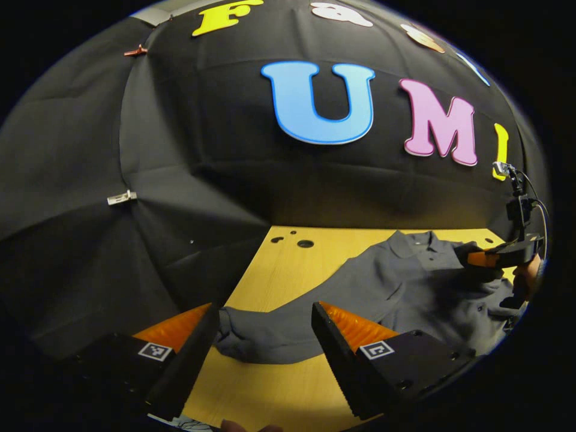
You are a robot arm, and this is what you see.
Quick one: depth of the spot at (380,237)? The spot at (380,237) sits about 0.616 m away.
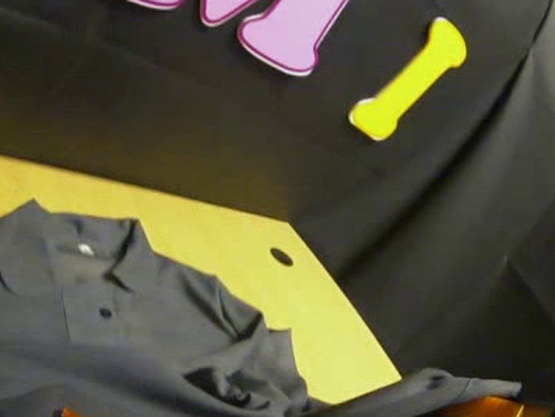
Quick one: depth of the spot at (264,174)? The spot at (264,174) sits about 0.813 m away.
